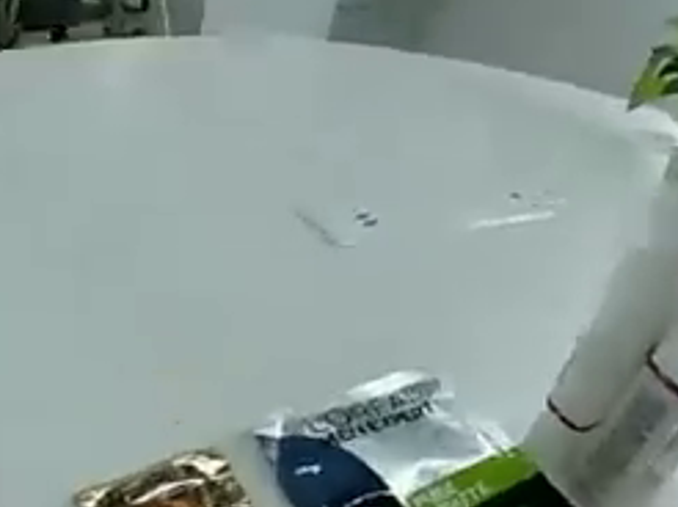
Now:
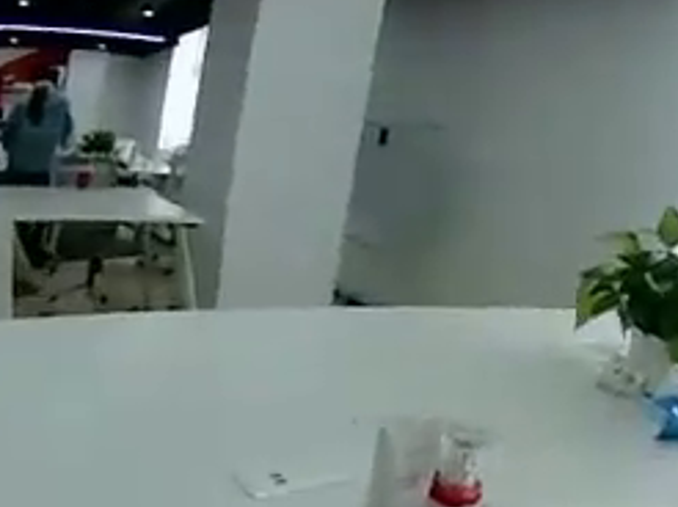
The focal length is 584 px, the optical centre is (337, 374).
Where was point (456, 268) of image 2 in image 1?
[458, 43]
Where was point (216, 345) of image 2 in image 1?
[234, 71]
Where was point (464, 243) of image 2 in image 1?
[469, 18]
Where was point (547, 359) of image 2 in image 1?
[605, 135]
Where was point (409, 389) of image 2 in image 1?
[482, 137]
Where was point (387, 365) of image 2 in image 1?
[445, 108]
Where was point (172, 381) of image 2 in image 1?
[185, 105]
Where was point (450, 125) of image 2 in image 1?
out of view
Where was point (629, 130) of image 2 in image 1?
out of view
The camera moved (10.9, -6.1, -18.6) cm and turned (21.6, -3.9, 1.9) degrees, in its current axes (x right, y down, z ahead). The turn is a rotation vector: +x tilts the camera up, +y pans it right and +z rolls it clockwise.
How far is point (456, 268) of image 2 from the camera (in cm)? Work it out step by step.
In image 1: (458, 43)
Lens distortion: too large to triangulate
Depth by eye ≈ 317.9 cm
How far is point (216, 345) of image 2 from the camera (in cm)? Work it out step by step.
In image 1: (234, 71)
Lens distortion: too large to triangulate
Depth by eye ≈ 94.0 cm
